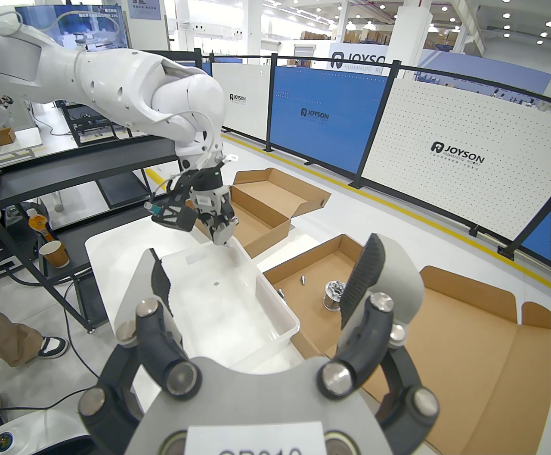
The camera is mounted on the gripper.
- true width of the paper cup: 10.7 centimetres
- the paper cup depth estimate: 72.5 centimetres
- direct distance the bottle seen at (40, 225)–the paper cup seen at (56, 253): 12.7 centimetres
